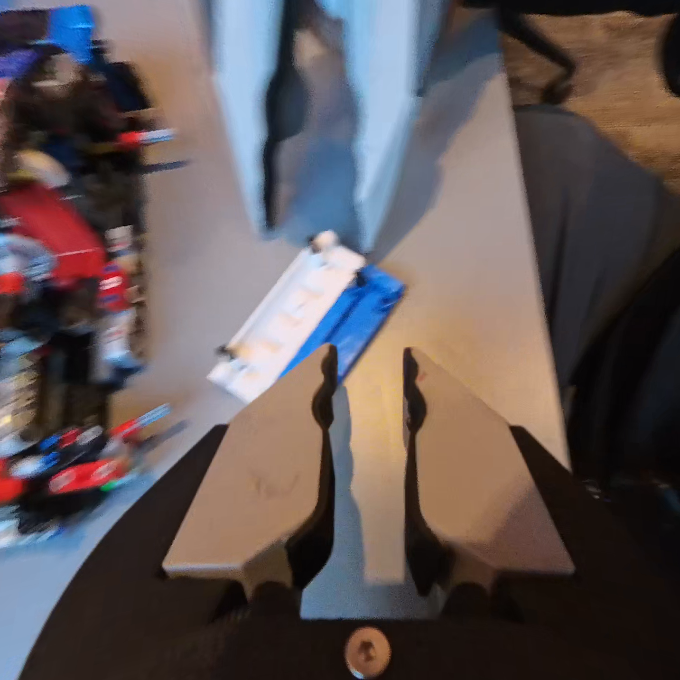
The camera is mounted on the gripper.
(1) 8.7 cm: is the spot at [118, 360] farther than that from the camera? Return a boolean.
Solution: True
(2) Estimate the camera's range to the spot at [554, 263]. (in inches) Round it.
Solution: 10
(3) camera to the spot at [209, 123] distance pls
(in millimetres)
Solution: 252
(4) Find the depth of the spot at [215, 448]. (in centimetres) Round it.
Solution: 9
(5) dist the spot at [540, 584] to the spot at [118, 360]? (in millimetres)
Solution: 186
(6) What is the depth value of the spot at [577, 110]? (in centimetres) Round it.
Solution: 111
